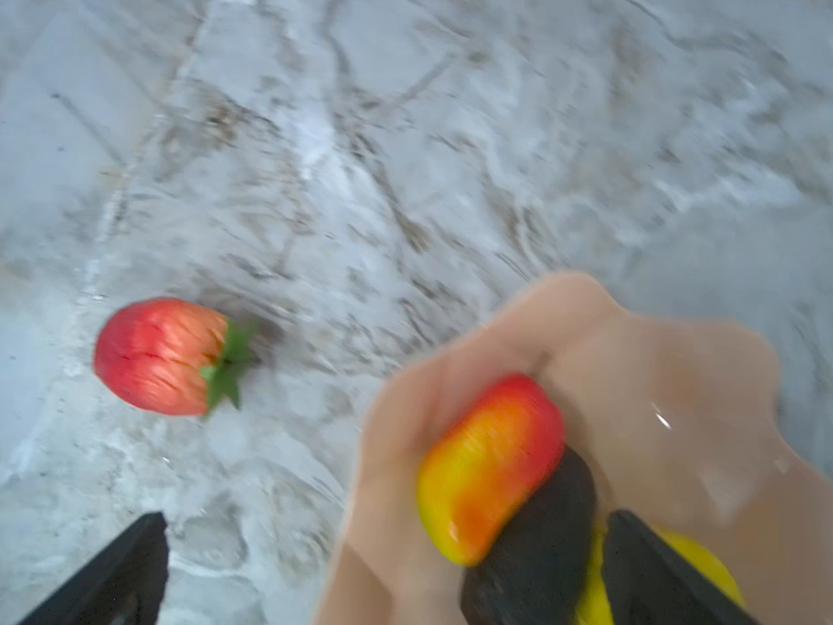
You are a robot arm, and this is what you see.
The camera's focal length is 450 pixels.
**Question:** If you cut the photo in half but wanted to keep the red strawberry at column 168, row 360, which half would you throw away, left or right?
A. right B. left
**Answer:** A

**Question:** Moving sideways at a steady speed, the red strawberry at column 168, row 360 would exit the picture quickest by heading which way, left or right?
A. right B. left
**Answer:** B

